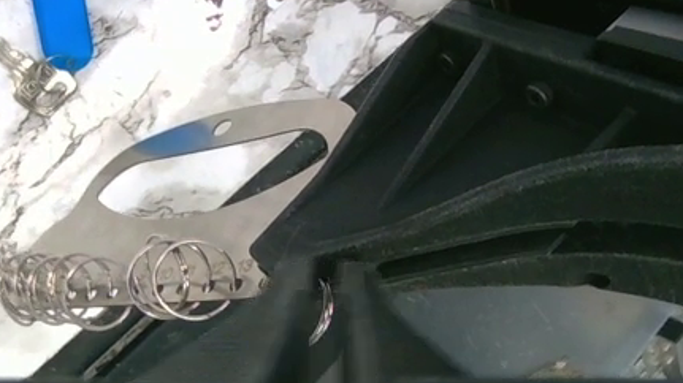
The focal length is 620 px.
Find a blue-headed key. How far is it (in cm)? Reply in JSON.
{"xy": [59, 13], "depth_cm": 27.3}
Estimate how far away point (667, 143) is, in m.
0.124
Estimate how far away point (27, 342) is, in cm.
31.2
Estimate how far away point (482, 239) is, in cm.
14.3
